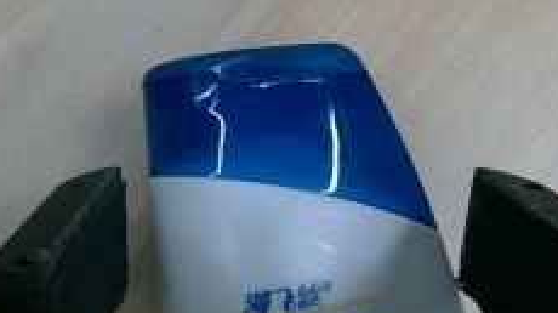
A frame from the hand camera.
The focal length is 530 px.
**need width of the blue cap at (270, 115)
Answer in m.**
0.025 meters

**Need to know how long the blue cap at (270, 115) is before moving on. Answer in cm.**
4.7 centimeters

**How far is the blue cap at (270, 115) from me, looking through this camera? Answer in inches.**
3.5 inches

